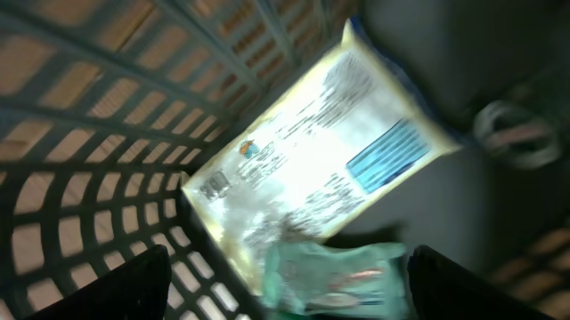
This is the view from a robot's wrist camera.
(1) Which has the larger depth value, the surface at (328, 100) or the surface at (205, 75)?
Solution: The surface at (328, 100).
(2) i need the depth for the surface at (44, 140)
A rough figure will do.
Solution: 14 centimeters.
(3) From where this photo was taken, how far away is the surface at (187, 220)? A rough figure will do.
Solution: 28 centimeters.
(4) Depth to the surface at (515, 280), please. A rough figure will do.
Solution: 21 centimeters.
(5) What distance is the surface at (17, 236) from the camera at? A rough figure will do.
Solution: 15 centimeters.
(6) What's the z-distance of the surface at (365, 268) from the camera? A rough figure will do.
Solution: 22 centimeters.
